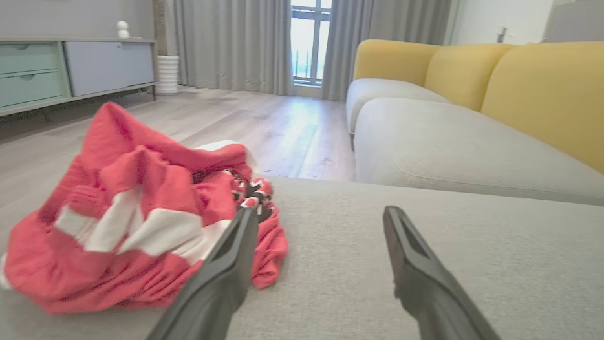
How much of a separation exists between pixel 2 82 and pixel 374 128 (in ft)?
5.842

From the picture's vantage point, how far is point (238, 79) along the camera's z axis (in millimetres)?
3830

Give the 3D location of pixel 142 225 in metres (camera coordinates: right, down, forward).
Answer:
(-0.105, 0.036, 0.210)

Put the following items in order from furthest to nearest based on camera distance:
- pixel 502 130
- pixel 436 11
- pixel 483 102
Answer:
pixel 436 11 > pixel 483 102 > pixel 502 130

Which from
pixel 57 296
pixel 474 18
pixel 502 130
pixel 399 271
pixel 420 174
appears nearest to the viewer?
pixel 399 271

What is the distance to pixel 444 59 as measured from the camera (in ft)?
7.407

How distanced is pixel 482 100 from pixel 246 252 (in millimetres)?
1866

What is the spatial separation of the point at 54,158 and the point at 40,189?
35.8 centimetres

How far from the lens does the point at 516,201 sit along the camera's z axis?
43.5cm

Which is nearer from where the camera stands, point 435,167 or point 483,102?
point 435,167

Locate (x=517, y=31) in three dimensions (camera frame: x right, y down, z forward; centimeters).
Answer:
(132.5, -85.3, 190.0)

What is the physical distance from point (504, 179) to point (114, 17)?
10.432 ft

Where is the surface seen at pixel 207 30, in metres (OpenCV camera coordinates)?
(-1.059, -1.569, 3.692)

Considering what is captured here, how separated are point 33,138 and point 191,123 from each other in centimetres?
87.2

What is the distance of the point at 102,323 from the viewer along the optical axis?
0.215 m

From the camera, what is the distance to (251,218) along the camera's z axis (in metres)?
0.100

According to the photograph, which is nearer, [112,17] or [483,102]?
[483,102]

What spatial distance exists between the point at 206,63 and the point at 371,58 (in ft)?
6.635

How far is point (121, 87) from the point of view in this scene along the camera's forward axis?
2.423m

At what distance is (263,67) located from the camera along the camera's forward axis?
3761 mm

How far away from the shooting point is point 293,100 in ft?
11.419

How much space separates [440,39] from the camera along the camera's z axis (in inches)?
134.52
